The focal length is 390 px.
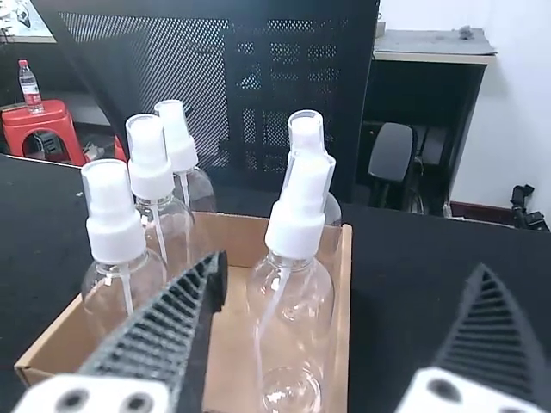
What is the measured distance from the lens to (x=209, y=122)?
0.591 meters

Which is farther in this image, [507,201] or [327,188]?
[507,201]

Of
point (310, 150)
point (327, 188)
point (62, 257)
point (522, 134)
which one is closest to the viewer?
point (327, 188)

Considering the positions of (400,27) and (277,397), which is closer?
(277,397)

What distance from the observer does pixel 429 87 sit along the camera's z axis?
5.167 feet

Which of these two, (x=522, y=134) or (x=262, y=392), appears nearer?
(x=262, y=392)

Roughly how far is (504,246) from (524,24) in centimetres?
147.4

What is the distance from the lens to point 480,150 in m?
1.697

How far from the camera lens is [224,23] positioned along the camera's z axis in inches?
19.17

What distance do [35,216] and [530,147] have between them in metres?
1.746

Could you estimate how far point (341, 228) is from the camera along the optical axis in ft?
0.912

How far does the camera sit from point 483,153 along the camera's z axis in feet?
5.566

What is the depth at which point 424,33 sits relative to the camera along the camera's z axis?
1712 mm

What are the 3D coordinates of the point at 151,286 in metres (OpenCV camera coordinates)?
(-0.057, 0.040, 0.187)

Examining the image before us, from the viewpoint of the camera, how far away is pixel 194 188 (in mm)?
264

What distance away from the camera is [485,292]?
0.098 m

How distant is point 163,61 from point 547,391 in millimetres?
553

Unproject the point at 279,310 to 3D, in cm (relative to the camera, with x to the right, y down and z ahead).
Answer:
(0.4, 5.2, 18.8)

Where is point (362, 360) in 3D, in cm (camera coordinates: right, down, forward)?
(5.8, 10.1, 25.1)

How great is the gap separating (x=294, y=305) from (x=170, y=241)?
0.093m

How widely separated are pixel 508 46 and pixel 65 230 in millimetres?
1690

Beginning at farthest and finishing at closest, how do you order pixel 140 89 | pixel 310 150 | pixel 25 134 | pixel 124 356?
pixel 25 134
pixel 140 89
pixel 310 150
pixel 124 356

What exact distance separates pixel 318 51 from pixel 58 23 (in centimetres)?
32.2
